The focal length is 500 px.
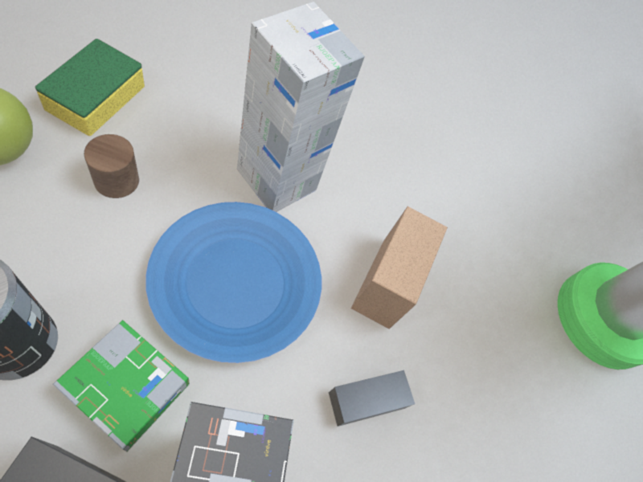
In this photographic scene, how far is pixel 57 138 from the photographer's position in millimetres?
539

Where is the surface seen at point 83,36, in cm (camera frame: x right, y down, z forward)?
(-29.1, -25.0, 61.1)

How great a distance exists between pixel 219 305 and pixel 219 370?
6.2cm

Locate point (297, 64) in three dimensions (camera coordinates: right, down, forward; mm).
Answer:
(-18, -135, 382)

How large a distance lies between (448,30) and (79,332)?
65.5 centimetres

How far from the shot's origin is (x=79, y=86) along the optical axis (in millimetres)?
531

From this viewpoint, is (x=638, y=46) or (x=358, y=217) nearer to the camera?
(x=358, y=217)

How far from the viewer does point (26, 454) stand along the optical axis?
13.46 inches

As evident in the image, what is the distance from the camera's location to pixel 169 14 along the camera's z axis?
2.156ft

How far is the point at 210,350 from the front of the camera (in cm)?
45.4

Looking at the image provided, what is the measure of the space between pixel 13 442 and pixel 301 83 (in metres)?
0.369

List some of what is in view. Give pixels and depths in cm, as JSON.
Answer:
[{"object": "block", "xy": [370, 398], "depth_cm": 45.4}, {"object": "plate", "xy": [233, 282], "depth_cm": 50.2}, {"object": "box", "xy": [293, 102], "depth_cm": 40.1}]

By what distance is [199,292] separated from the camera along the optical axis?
0.490m

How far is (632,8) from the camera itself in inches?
35.41

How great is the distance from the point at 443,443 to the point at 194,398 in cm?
23.8

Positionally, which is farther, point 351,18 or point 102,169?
point 351,18

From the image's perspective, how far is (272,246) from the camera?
1.725 feet

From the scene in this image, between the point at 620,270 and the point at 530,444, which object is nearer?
the point at 530,444
